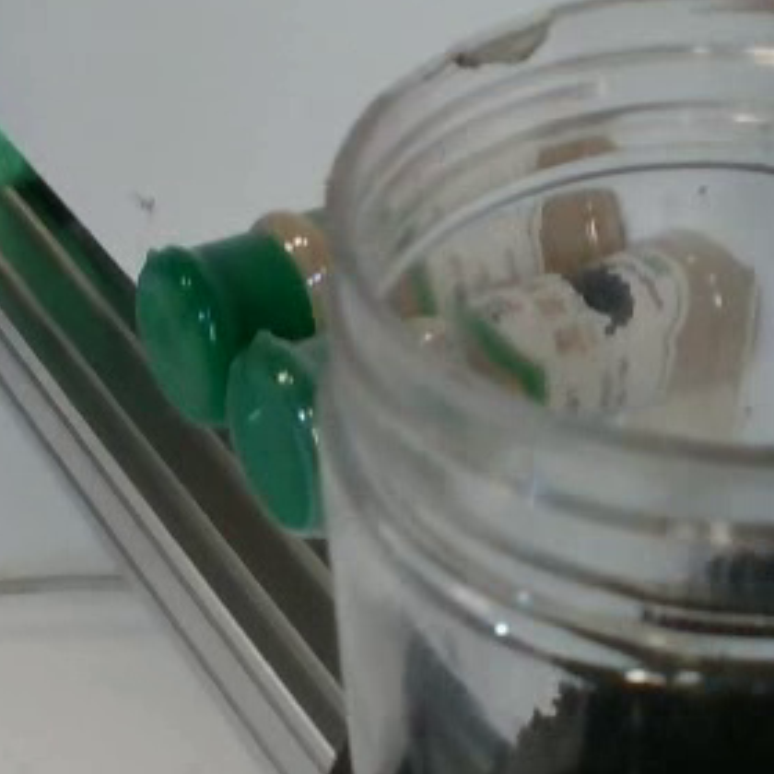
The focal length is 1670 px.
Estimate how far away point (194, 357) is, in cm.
32.9
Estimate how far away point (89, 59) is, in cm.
58.7
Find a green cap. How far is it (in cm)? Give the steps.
Pixel: (205, 299)
Opposite edges: (153, 372), (280, 244)
Size in pixels = sqrt((280 - 153)^2 + (372 - 244)^2) = 180 px
Actual size: about 3.7 cm
Distance from the camera = focal length * actual size / size in pixels = 1670 * 3.7 / 180 = 34.3 cm
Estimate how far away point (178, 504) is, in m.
0.717
